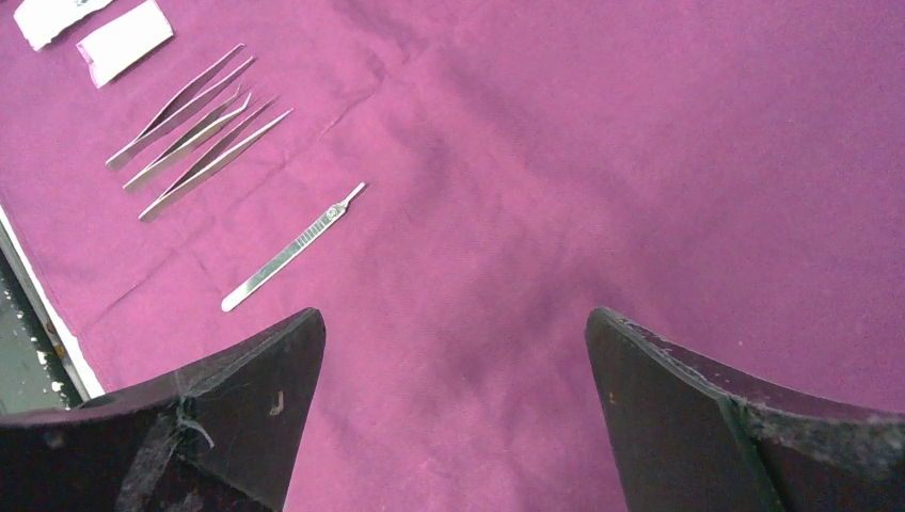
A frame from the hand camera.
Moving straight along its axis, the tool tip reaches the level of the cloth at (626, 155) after 14.9 centimetres.
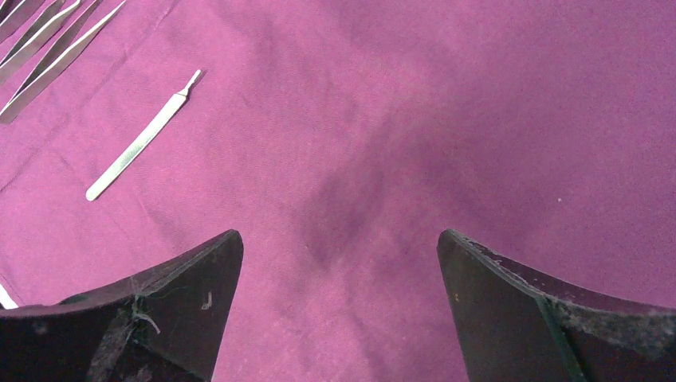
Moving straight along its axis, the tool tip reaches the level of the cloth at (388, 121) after 9.3 centimetres.
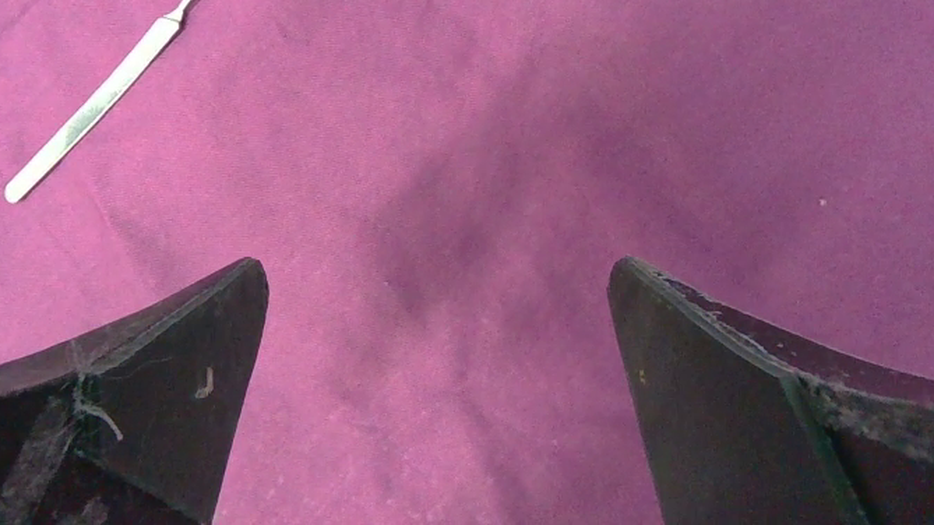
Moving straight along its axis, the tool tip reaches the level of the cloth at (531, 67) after 9.5 centimetres.
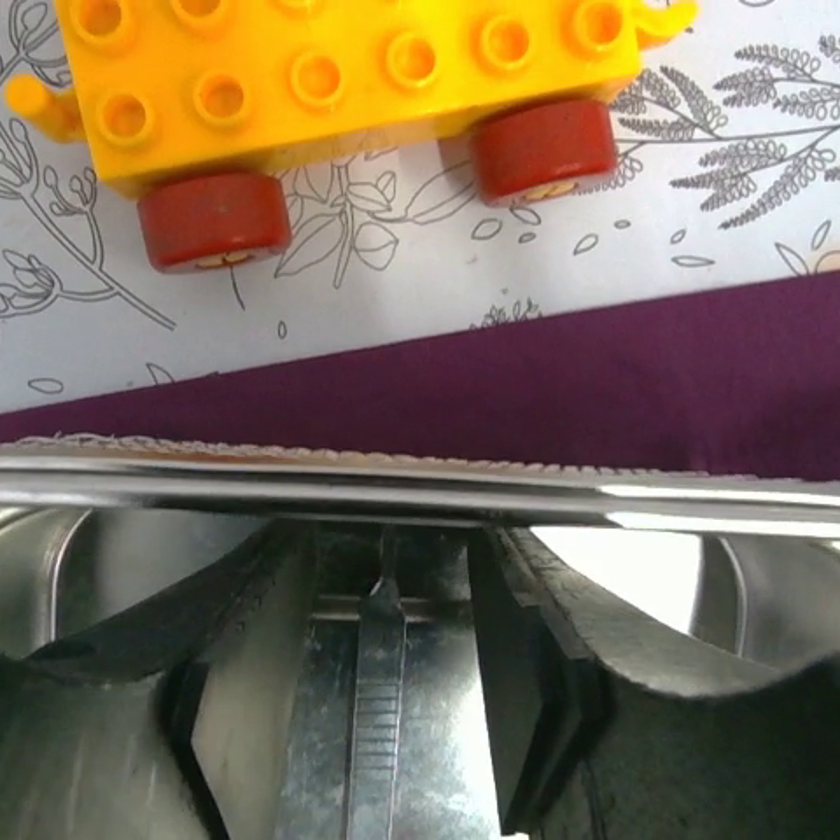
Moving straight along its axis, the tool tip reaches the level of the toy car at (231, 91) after 3.9 centimetres.
